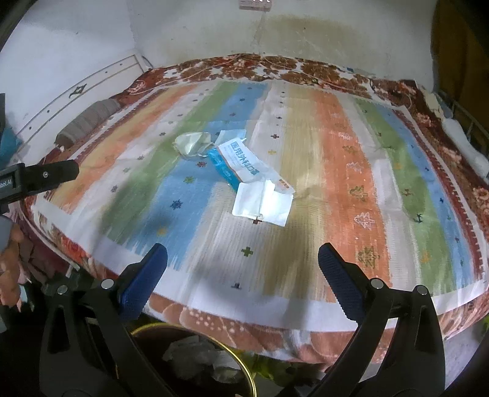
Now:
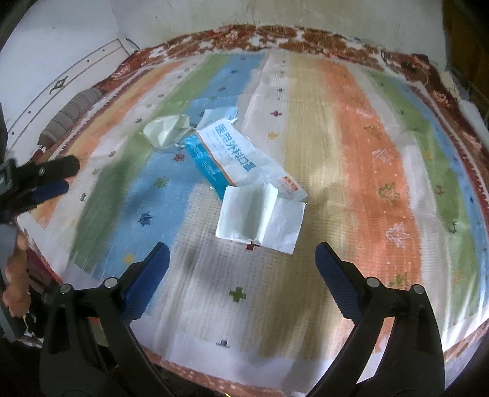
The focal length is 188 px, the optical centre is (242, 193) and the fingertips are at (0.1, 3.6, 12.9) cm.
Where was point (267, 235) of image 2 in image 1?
[267, 214]
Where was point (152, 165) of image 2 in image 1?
[180, 168]
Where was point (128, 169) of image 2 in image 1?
[159, 169]
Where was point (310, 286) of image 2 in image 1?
[297, 246]
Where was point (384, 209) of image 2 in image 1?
[353, 203]
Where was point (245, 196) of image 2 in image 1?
[253, 188]
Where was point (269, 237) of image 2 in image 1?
[268, 215]
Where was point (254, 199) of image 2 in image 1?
[258, 191]
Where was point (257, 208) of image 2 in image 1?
[260, 197]
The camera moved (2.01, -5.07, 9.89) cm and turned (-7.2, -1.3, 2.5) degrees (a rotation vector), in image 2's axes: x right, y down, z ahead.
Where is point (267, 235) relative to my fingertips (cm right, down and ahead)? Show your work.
Same point in image 1: (267, 214)
Lens distortion: small
Without the rotation = (267, 214) rotated by (7.2, 1.3, -2.5) degrees = (272, 189)
Parallax in y = 189 - 235 = -46 px
Pixels from centre = 189 - 193 = -4 px
Depth = (focal length * move down - pixels from centre * move ahead) / parallax = (188 * (-5.07) - (-4) * 9.89) / (-46) = (-953.16 - (-39.56)) / (-46) = -913.6 / (-46) = 19.9 cm
Right of the camera = (x - centre x) * depth / focal length = (267 - 242) * 19.9 / 188 = 2.6 cm
Down from the camera = (y - centre y) * depth / focal length = (235 - 193) * 19.9 / 188 = 4.4 cm
Offset = (right, down, depth) - fingertips = (2.6, 4.4, 19.9) - (0.1, 3.6, 12.9) = (2.5, 0.8, 7.0) cm
Would the fingertips close on that exact spot? no
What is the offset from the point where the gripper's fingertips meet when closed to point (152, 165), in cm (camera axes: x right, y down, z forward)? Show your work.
Same point in image 1: (180, 168)
Lens distortion: too large to triangulate
Depth ~ 28.4 cm
Right of the camera ~ -14.9 cm
Down from the camera ~ -4.6 cm
Offset = (right, down, depth) - fingertips = (-14.9, -4.6, 28.4) - (0.1, 3.6, 12.9) = (-15.0, -8.2, 15.5) cm
Would the fingertips close on that exact spot? no
